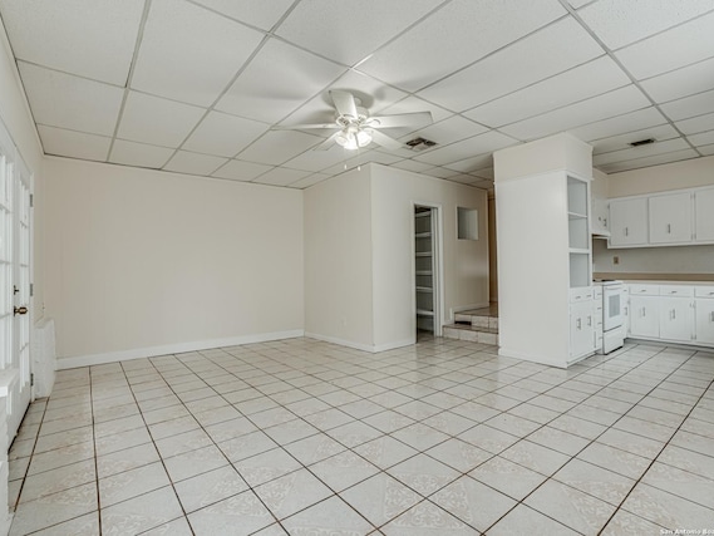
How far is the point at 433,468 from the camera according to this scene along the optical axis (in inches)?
87.5

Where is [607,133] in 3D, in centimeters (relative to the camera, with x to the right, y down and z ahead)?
(288, -154, 419)

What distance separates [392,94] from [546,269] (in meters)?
2.79

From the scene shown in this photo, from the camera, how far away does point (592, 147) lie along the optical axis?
184 inches

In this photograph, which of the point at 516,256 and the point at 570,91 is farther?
the point at 516,256

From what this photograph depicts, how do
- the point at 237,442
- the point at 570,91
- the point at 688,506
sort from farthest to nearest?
the point at 570,91, the point at 237,442, the point at 688,506

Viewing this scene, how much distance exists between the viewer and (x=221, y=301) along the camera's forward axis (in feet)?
19.6

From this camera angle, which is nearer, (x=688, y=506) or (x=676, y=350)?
(x=688, y=506)

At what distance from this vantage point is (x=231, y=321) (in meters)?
6.06

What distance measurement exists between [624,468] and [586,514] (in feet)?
1.98

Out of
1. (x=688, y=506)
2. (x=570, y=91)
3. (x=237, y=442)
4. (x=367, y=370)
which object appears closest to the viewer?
(x=688, y=506)

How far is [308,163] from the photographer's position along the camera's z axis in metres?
5.23

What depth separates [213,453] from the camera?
8.18 feet

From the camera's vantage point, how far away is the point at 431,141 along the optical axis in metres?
4.39

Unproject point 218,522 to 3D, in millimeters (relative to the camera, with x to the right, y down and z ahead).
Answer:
(-659, 1219, 1803)

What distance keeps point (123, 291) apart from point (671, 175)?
8.04 metres

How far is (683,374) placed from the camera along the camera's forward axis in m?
3.96

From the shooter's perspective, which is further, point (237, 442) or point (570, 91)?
point (570, 91)

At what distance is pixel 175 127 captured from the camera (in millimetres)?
3902

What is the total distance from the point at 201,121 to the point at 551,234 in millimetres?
4067

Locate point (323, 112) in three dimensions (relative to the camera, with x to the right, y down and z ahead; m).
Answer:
(-0.32, -1.48, 3.55)

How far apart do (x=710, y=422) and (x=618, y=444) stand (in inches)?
38.6

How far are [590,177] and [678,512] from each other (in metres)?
3.99
